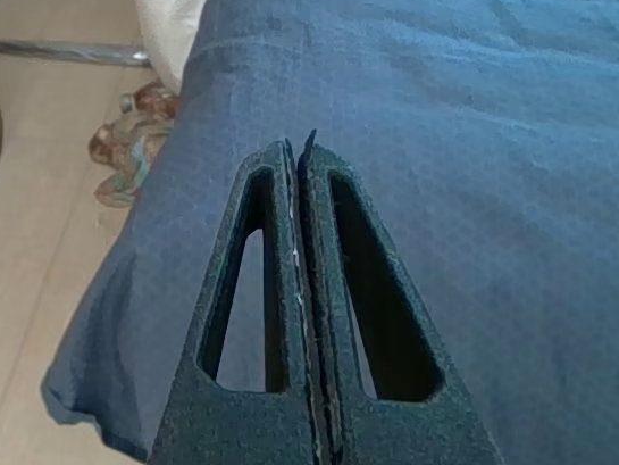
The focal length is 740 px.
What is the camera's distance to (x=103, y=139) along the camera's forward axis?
1144 mm

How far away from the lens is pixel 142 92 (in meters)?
1.204

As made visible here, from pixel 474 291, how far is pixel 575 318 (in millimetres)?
47

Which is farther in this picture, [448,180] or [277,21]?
[277,21]

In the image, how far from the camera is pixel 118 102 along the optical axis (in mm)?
1220

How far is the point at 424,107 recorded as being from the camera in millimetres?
404

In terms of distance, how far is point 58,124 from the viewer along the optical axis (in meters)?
1.183

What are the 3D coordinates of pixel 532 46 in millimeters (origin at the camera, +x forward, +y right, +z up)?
(451, 131, 111)

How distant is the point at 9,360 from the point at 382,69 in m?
0.674

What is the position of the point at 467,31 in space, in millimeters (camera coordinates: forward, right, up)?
(454, 94, 122)

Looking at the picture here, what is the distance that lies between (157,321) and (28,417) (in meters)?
0.562

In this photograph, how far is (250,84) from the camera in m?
0.415

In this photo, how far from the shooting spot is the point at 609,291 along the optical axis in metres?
0.361

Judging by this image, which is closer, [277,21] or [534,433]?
[534,433]

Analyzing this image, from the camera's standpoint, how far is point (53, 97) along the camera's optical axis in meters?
1.232

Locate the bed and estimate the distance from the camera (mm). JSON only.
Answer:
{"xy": [523, 59], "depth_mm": 438}

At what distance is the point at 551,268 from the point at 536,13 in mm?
191
